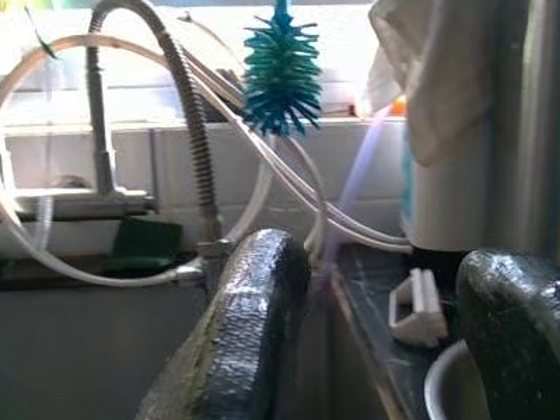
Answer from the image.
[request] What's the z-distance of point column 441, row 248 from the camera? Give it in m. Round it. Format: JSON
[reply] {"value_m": 0.41}
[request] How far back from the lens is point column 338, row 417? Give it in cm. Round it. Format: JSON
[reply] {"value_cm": 41}
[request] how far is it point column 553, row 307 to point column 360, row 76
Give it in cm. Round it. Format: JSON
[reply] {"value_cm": 49}
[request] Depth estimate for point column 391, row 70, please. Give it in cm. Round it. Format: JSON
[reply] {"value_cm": 49}
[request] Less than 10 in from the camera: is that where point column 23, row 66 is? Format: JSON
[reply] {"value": false}
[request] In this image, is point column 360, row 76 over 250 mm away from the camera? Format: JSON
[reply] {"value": true}
